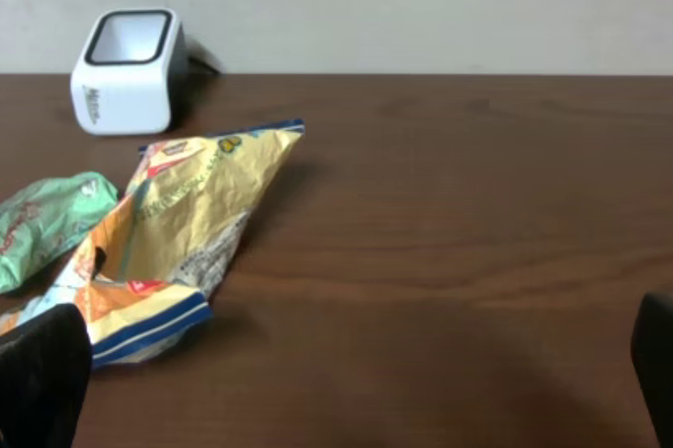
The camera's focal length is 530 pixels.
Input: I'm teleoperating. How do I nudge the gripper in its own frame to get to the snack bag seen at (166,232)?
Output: left by 4.6 inches; down by 4.2 inches; forward by 8.2 inches
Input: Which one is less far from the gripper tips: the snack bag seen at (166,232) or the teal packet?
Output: the snack bag
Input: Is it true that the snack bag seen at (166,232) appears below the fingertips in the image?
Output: no
